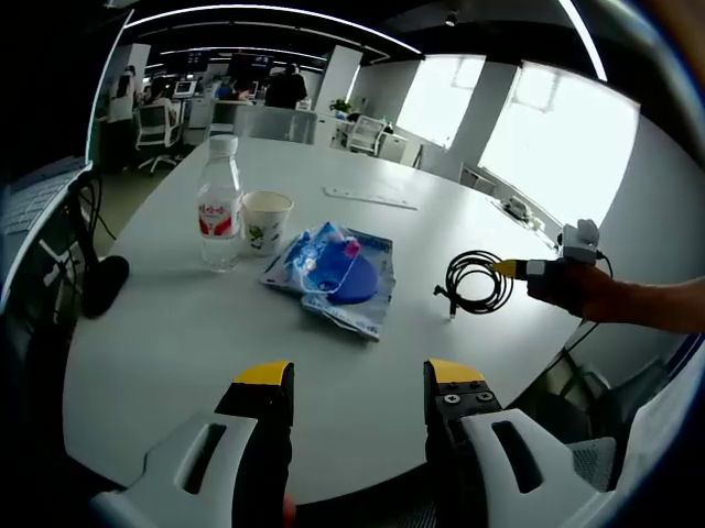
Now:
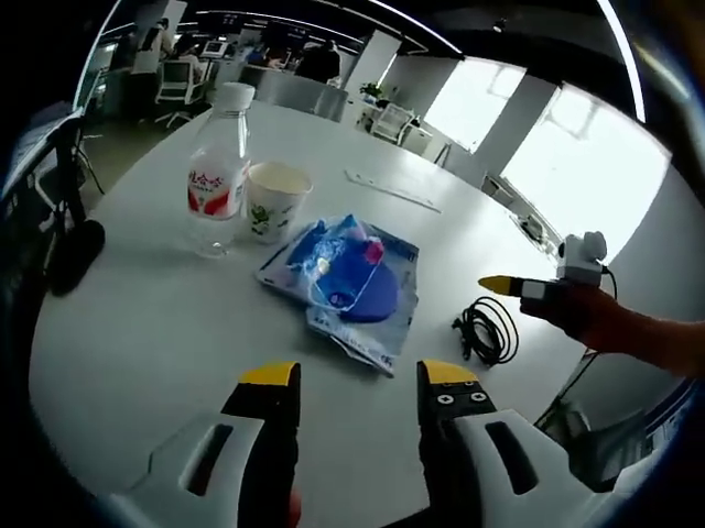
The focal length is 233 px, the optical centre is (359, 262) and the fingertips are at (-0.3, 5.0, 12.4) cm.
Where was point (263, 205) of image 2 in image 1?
[257, 224]
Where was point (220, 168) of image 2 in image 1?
[223, 200]
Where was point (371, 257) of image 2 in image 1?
[349, 253]
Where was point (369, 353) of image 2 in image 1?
[356, 324]
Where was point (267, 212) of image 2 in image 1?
[261, 230]
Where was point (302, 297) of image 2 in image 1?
[296, 288]
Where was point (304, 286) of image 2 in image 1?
[297, 279]
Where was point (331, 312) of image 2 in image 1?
[321, 297]
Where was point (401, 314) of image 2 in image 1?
[381, 293]
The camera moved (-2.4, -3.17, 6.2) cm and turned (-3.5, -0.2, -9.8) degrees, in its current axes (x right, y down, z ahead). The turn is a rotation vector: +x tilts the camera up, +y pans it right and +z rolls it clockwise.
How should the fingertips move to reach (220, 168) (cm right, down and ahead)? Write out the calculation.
In image 1: (223, 200)
Lens distortion: large, but it has little effect on this depth
Corrected for the turn = (223, 200) rotated by (3.5, 0.2, 9.8) degrees = (235, 162)
Disparity in x = 235 - 220 = 15 px
Pixels from centre = 235 - 359 = -124 px
Depth = (focal length × move right - pixels from centre × move ahead) / disparity = (233 × (-2.4) - (-124) × 6.2) / 15 = (-559.2 - (-768.8)) / 15 = 209.6 / 15 = 14.0 cm
Right of the camera ≈ -10.2 cm
Down from the camera ≈ -6.9 cm
From the fingertips = (right, down, depth) - fingertips = (-10.2, -6.9, 14.0) - (-0.3, 5.0, 12.4) = (-9.9, -11.9, 1.6) cm
If I closed now, would that point be between the fingertips? no
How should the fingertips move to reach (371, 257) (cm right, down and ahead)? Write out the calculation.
In image 1: (349, 253)
Lens distortion: small
Corrected for the turn = (349, 253) rotated by (3.5, 0.2, 9.8) degrees = (353, 237)
Disparity in y = 237 - 257 = -20 px
Pixels from centre = 237 - 262 = -25 px
Depth = (focal length × move down - pixels from centre × move ahead) / disparity = (233 × (-3.17) - (-25) × 6.2) / (-20) = (-738.61 - (-155)) / (-20) = -583.61 / (-20) = 29.2 cm
Right of the camera ≈ 1.6 cm
Down from the camera ≈ -0.5 cm
From the fingertips = (right, down, depth) - fingertips = (1.6, -0.5, 29.2) - (-0.3, 5.0, 12.4) = (1.9, -5.5, 16.8) cm
If I closed now, would that point be between the fingertips? no
